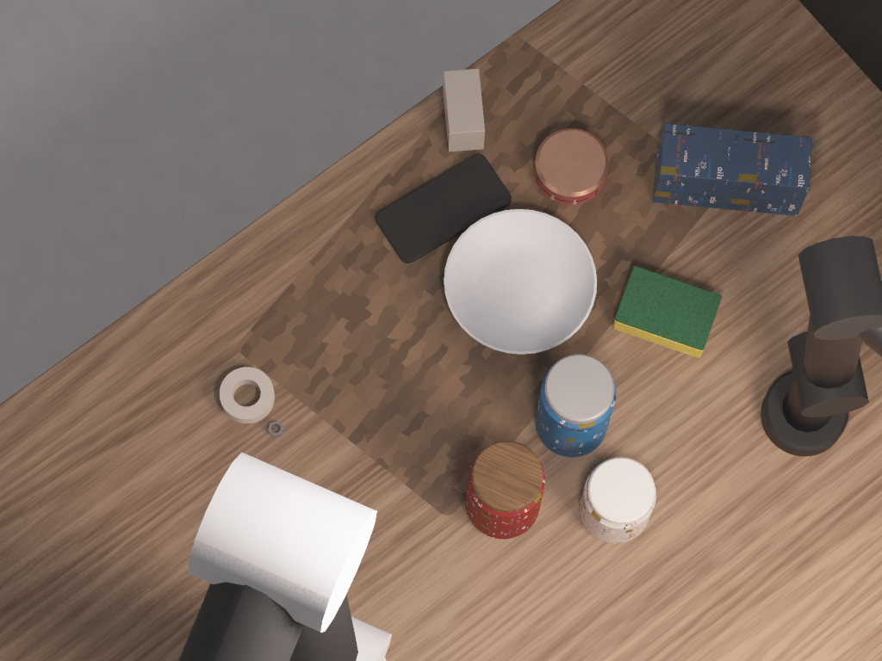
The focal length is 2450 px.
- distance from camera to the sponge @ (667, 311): 2.77 m
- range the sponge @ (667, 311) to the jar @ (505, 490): 0.32 m
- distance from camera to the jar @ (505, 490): 2.61 m
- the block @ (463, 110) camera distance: 2.82 m
